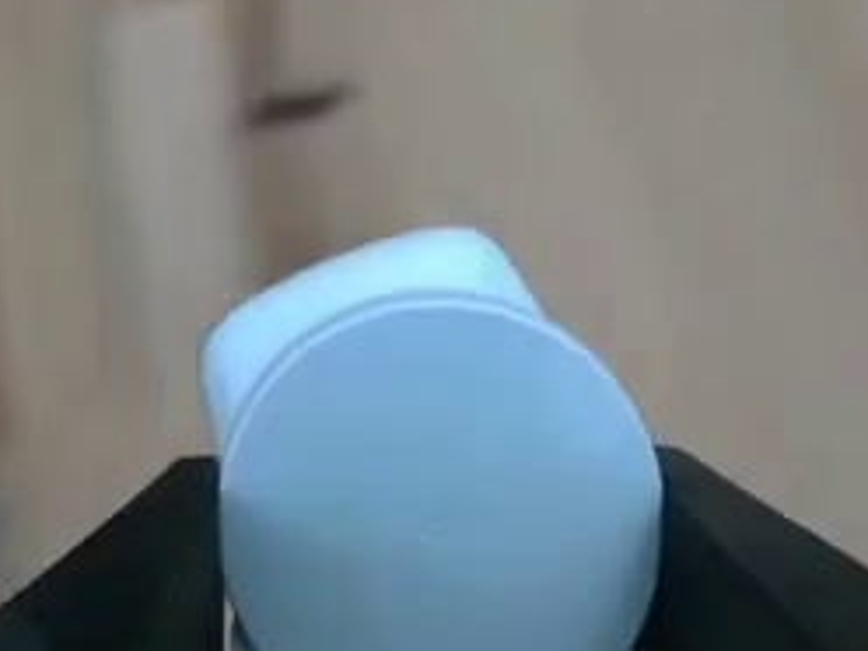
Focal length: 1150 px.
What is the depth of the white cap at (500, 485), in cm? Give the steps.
Real size: about 3.7 cm
Edge pixels: (221, 510), (657, 472)
Apparent size = sqrt((657 - 221)^2 + (510 - 472)^2) = 438 px
Distance = focal length * real size / apparent size = 1150 * 3.7 / 438 = 9.7 cm
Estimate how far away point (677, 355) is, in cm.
43.2
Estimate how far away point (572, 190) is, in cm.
46.1
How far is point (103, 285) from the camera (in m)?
0.43
